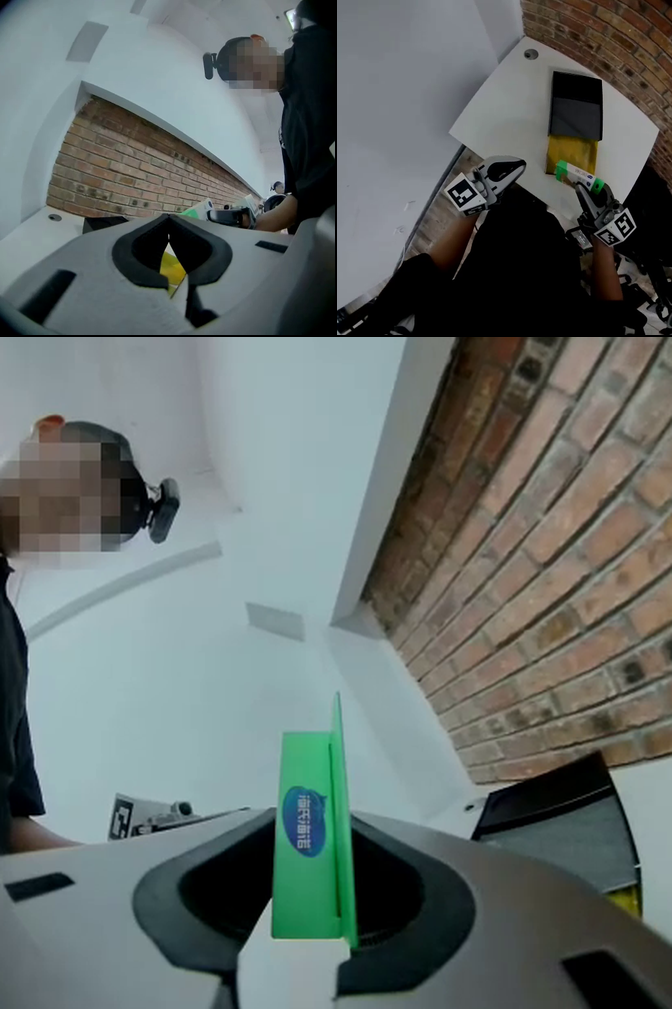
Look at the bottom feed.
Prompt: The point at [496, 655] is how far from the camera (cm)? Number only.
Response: 48.0

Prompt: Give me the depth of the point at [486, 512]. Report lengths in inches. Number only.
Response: 14.9

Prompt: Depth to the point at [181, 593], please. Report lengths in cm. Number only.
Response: 98.1

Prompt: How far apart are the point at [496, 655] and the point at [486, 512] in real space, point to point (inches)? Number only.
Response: 11.1

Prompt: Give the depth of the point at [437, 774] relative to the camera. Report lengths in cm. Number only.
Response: 66.3

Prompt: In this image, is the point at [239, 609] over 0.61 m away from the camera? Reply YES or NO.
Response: YES.

